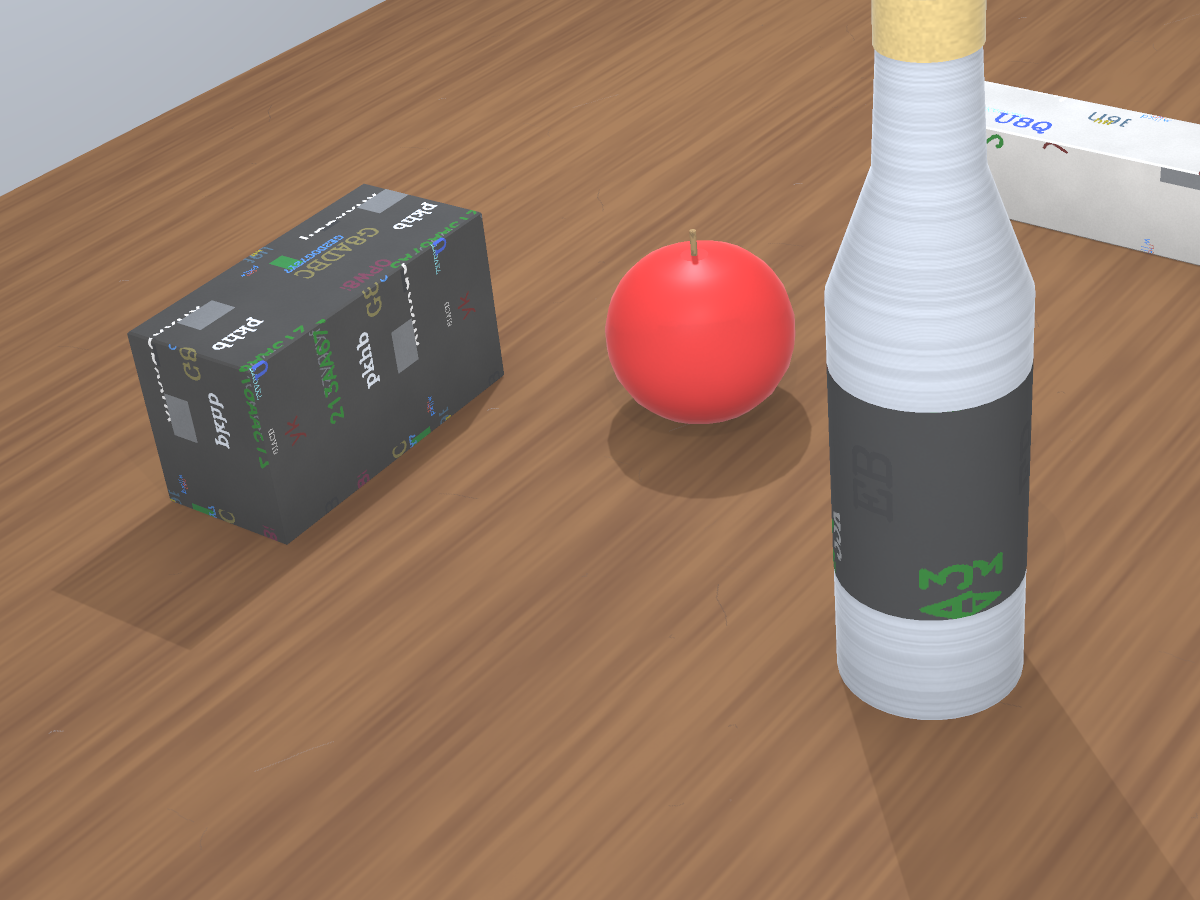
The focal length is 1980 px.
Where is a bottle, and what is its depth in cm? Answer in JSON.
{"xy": [929, 386], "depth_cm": 55.5}
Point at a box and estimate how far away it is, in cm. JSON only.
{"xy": [319, 359], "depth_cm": 72.1}
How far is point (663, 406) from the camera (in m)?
0.75
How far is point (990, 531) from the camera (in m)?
0.59
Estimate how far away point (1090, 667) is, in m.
0.64
